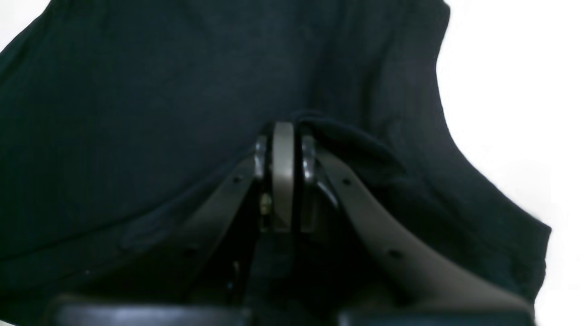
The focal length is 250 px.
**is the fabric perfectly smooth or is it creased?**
creased, with some folds

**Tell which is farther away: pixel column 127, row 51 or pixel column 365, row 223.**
Pixel column 127, row 51.

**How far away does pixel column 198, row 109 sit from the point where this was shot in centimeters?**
17.8cm.

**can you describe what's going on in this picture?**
a dark piece of fabric, maybe a garment, is spread across a plain white surface. a dark gripper reaches in from the bottom of the view, with its tips close together at the cloth. the fabric has some folds and raised edges around the gripper.

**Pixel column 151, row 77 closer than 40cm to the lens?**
Yep.

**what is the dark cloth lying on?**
it's lying on a plain white surface.

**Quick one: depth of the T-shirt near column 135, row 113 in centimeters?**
18.0cm.

